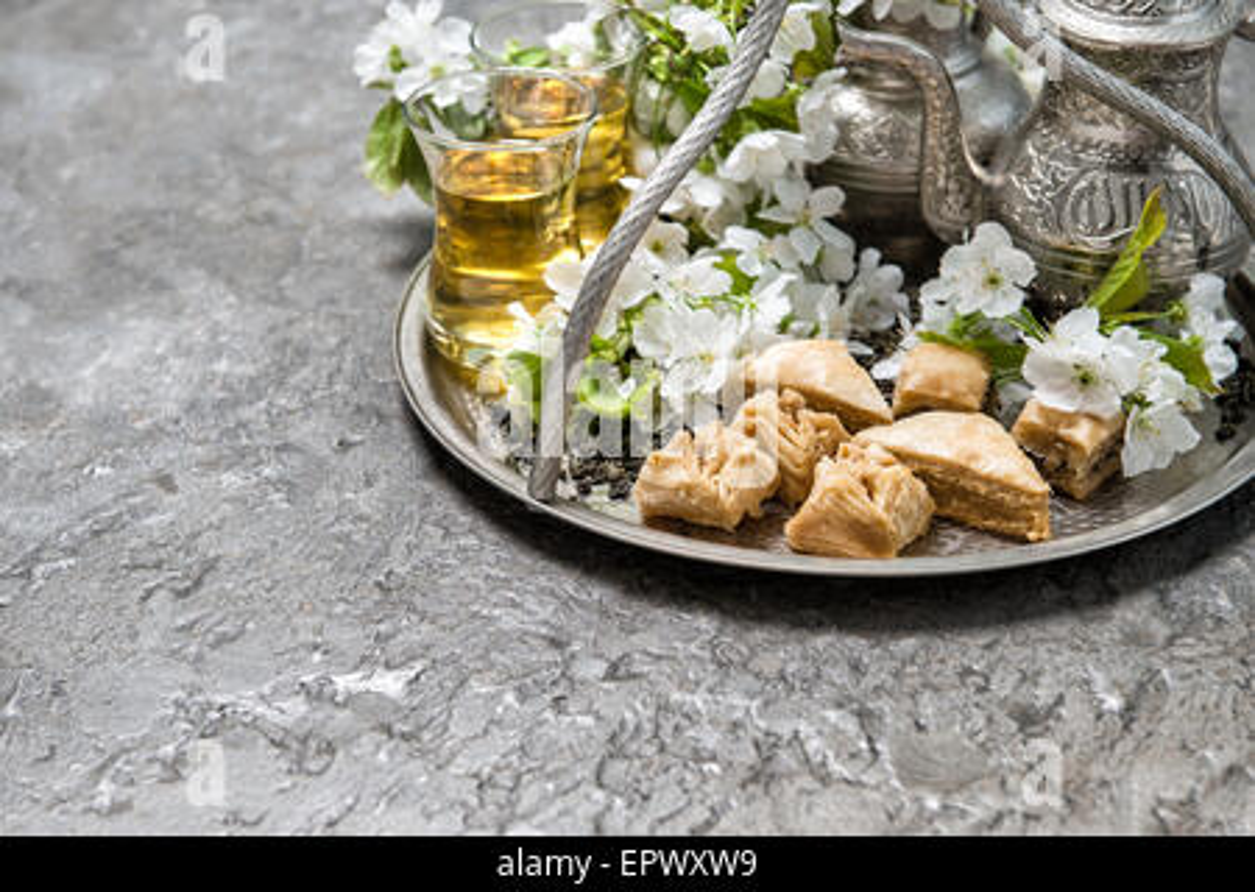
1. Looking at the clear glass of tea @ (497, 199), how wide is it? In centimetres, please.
about 4.4 cm
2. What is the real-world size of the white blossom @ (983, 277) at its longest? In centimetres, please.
about 3.5 cm
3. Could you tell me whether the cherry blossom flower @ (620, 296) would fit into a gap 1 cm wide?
no
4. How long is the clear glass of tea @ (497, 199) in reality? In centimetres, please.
about 9.5 cm
